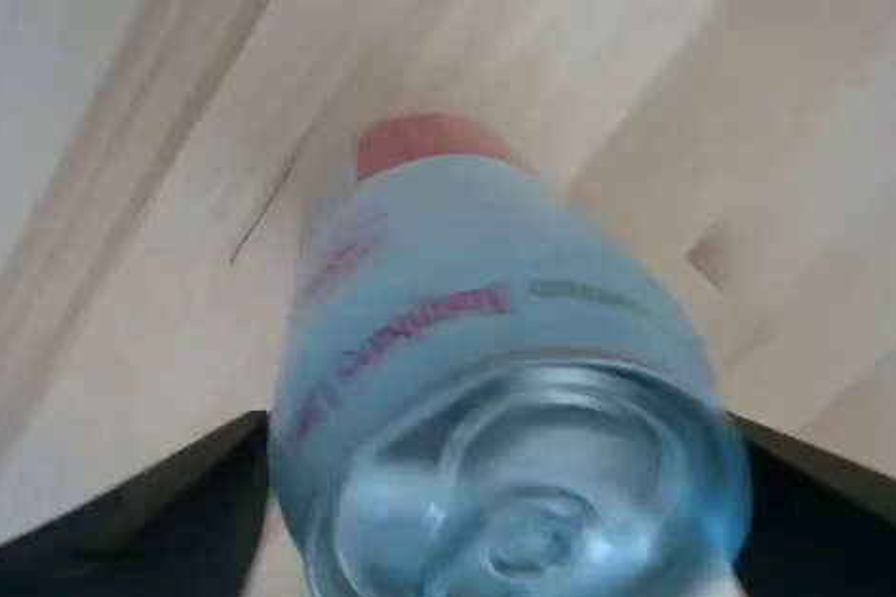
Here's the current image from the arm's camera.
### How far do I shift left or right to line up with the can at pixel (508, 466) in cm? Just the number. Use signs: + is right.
0.2

